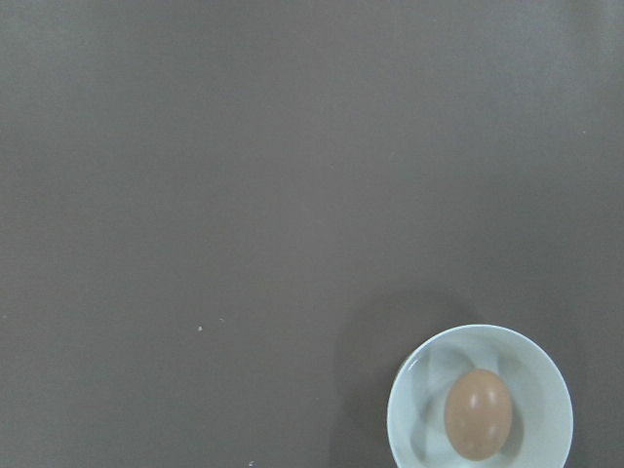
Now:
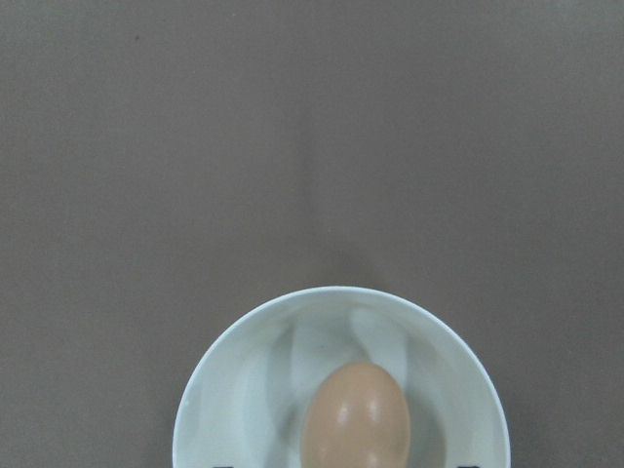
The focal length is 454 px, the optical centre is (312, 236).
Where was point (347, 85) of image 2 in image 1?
[458, 199]
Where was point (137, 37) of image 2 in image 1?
[328, 163]
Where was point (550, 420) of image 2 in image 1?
[581, 407]
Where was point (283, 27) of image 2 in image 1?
[419, 162]
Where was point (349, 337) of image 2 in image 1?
[463, 355]
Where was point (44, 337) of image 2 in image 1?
[266, 355]
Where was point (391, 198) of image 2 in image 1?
[485, 269]
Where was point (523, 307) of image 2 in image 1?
[564, 338]
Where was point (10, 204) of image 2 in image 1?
[244, 266]
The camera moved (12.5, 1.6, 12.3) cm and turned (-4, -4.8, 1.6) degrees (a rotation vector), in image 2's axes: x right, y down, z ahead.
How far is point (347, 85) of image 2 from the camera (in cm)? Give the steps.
In image 1: (458, 199)
Lens distortion: small
Without the rotation = (458, 199) rotated by (4, 4.8, -1.6) degrees = (501, 160)
Parallax in x = 501 - 347 = 154 px
Pixels from centre = 501 - 312 = 189 px
Depth = (focal length · move right - pixels from centre · move ahead) / parallax = (454 · 12.5 - 189 · 12.3) / 154 = (5675 - 2324.7) / 154 = 3350.3 / 154 = 21.8 cm
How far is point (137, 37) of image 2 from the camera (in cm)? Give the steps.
In image 1: (328, 163)
Lens distortion: small
Without the rotation = (328, 163) rotated by (4, 4.8, -1.6) degrees = (364, 129)
Parallax in x = 364 - 137 = 227 px
Pixels from centre = 364 - 312 = 52 px
Depth = (focal length · move right - pixels from centre · move ahead) / parallax = (454 · 12.5 - 52 · 12.3) / 227 = (5675 - 639.6) / 227 = 5035.4 / 227 = 22.2 cm
